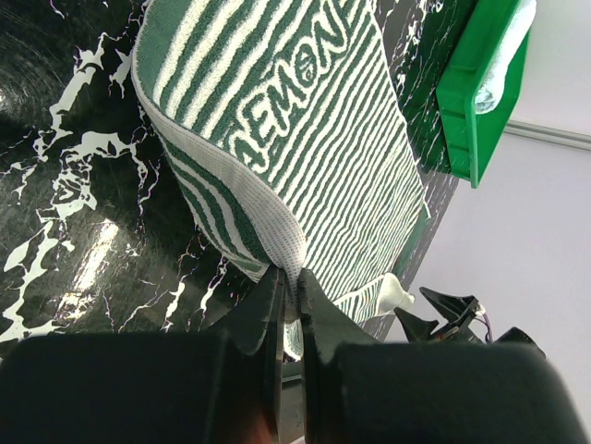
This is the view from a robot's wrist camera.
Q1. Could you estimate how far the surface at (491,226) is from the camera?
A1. approximately 93.0 centimeters

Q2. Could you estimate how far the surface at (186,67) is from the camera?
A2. approximately 20.2 centimeters

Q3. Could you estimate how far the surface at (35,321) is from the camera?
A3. approximately 19.3 centimeters

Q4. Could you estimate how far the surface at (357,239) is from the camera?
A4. approximately 50.6 centimeters

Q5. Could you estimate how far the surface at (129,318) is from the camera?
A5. approximately 24.3 centimeters

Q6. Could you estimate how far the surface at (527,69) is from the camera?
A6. approximately 77.0 centimeters

